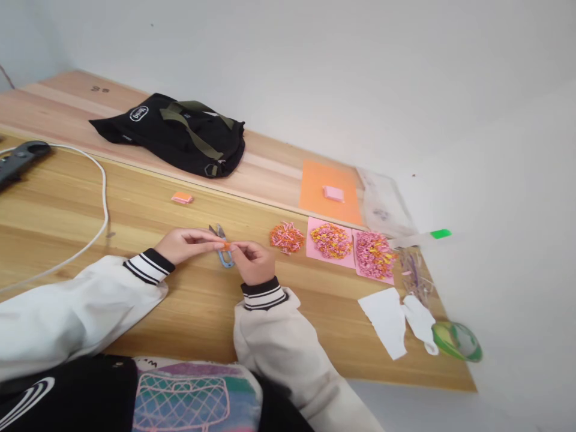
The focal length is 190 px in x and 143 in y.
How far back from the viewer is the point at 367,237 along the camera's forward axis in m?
0.535

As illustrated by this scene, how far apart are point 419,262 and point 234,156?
643 millimetres

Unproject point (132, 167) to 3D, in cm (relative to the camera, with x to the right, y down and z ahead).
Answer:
(-33.4, -13.9, 35.3)

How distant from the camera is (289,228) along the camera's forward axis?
1.491 feet

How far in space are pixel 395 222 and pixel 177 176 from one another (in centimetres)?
65.5

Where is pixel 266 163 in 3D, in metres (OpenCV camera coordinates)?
(-0.068, -0.210, 0.571)

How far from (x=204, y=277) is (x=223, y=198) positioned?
8.97 inches

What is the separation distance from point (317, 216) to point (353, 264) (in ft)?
0.570

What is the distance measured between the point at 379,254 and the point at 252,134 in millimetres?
594

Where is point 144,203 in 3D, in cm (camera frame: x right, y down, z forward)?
(-28.1, -3.4, 32.6)

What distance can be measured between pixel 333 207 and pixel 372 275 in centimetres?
24.6

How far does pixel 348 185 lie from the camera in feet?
2.229

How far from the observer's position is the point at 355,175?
0.738 meters

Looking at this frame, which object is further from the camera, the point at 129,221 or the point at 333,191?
the point at 333,191

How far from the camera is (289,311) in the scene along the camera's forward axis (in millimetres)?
272

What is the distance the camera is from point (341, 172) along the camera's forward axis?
0.714m

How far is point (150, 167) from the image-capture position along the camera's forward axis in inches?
14.72

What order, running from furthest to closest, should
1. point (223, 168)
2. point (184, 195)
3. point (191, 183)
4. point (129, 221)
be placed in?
point (223, 168) > point (191, 183) > point (184, 195) > point (129, 221)

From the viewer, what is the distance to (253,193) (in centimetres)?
47.7

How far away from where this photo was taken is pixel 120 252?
0.264 meters

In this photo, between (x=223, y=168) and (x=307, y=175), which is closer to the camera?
(x=223, y=168)

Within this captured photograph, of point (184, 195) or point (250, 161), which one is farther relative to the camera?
point (250, 161)

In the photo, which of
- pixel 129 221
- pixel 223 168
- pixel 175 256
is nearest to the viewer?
pixel 175 256
